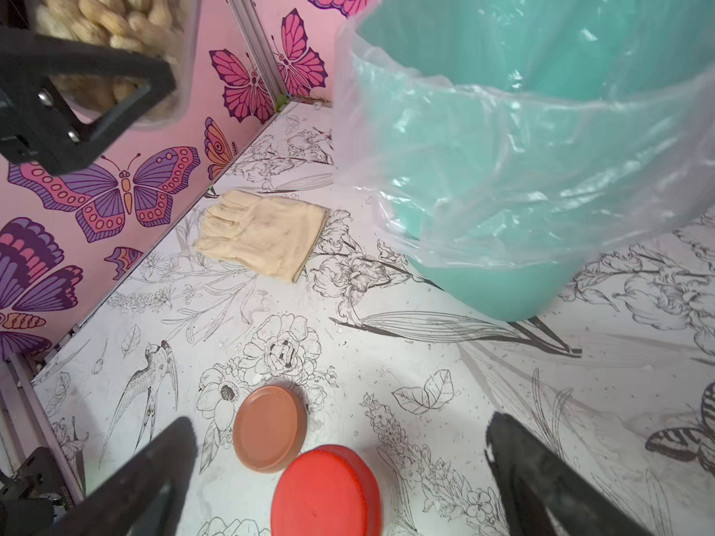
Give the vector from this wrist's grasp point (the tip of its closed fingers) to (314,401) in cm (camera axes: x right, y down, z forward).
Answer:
(-4.6, 9.6, 25.6)

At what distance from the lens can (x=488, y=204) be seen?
17.6cm

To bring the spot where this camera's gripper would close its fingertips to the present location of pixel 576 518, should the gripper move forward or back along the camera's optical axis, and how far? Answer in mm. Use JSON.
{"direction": "back", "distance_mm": 30}

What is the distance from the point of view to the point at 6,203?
425 millimetres

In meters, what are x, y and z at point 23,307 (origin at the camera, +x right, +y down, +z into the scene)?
(-0.575, 0.064, 0.485)

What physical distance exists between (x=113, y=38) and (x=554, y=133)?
0.736 ft

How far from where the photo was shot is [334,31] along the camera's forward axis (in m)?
0.554

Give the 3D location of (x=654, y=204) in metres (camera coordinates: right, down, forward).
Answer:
(0.136, -0.027, 0.146)

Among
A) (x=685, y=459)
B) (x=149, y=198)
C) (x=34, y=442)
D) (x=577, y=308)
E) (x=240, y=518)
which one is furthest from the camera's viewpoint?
(x=149, y=198)

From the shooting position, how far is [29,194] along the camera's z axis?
443 mm

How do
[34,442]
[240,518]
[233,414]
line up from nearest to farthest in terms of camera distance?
1. [240,518]
2. [233,414]
3. [34,442]

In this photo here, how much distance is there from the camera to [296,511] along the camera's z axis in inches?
7.54

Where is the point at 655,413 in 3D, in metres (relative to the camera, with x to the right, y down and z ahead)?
(0.263, 0.120, 0.284)

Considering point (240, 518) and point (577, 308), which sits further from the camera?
point (577, 308)

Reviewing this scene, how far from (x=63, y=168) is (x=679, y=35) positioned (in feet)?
1.158

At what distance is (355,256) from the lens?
440 mm

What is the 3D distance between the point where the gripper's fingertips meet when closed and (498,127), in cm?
14.2

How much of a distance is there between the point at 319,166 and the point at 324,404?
1.265ft

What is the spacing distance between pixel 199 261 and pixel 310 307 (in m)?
0.238

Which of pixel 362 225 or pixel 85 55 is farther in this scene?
pixel 362 225

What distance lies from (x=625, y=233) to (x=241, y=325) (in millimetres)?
413

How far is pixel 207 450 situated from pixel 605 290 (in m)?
0.482

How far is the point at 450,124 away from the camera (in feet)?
0.527

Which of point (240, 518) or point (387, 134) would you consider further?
point (240, 518)

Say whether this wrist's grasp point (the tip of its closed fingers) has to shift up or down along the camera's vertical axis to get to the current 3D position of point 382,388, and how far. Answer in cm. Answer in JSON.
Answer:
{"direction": "down", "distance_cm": 7.7}

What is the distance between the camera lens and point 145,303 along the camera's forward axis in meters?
0.489

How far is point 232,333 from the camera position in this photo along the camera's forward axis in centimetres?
42.2
